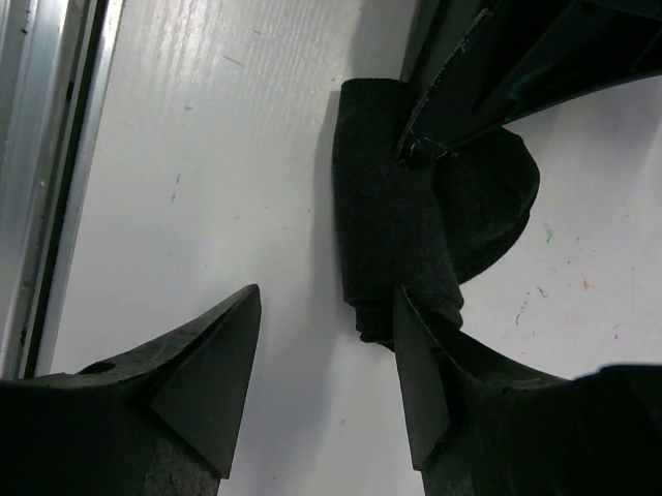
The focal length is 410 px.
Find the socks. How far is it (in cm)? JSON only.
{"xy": [391, 222], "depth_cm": 16.2}
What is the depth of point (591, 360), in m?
0.233
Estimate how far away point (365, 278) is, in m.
0.163
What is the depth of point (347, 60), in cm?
17.3
